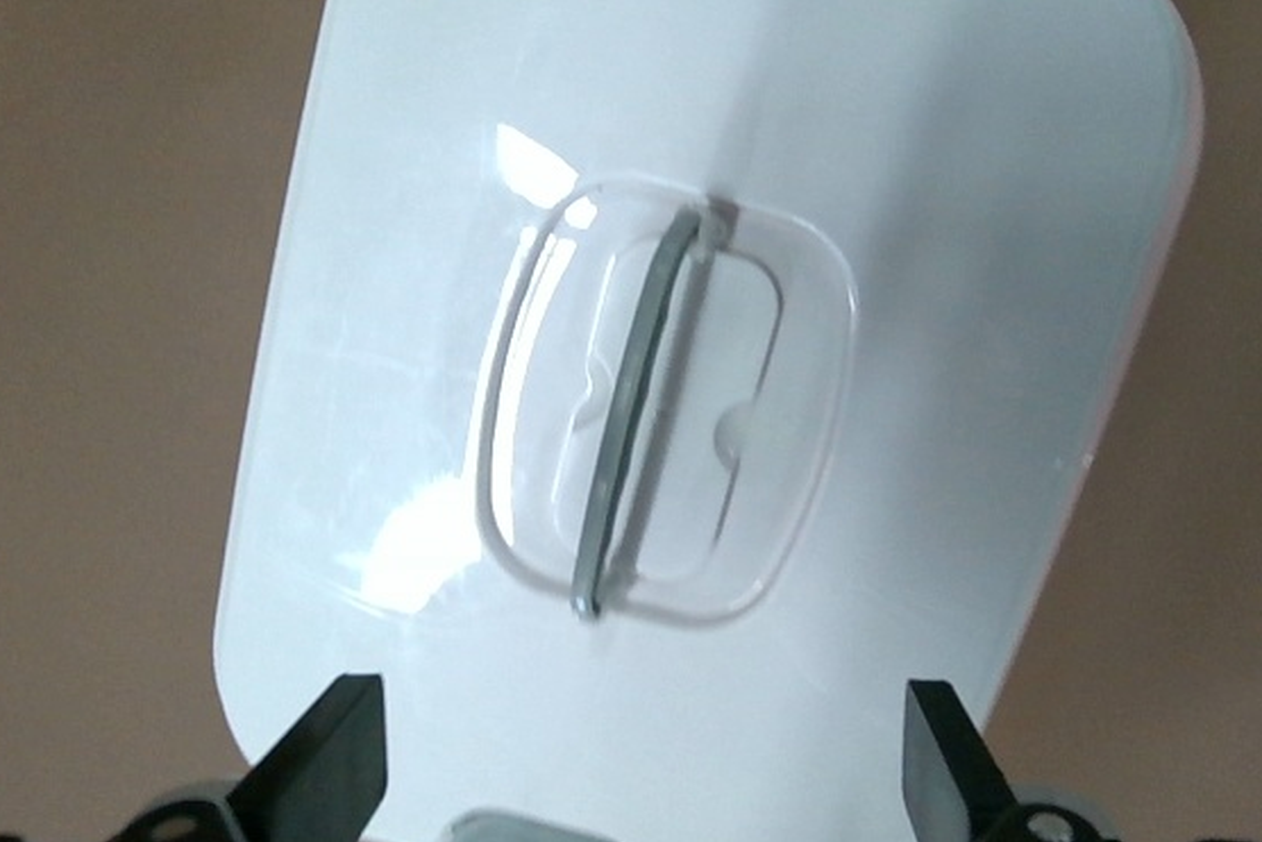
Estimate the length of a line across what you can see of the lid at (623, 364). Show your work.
Physical size ≈ 25.8 cm
Edges: (268, 300), (1092, 449)
Size in the image = √((1092 − 268)² + (449 − 300)²) = 837 px
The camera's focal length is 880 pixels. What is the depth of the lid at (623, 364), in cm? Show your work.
Depth = focal length × physical size / size in the image = 880 × 25.8 / 837 = 27.1 cm
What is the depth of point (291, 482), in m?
0.275
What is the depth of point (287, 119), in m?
0.373
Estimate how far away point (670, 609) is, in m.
0.275
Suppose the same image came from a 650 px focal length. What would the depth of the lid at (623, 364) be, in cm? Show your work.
Depth = focal length × physical size / size in the image = 650 × 25.8 / 837 = 20.0 cm
